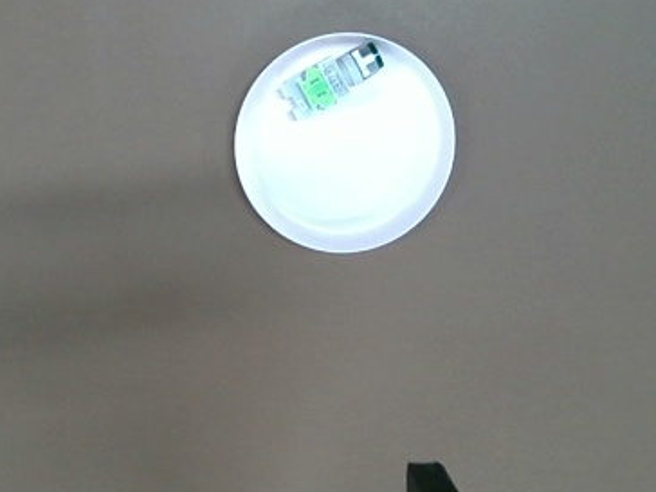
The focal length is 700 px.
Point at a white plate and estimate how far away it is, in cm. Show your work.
Location: (345, 177)
Opposite edges: (235, 142), (453, 142)
Size in the image = 453 - 235 = 218 px
True size ~ 18.3 cm
Depth = focal length * true size / size in the image = 700 * 18.3 / 218 = 58.8 cm
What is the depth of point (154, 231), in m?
0.618
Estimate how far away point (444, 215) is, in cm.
61.1
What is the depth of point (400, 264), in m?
0.621
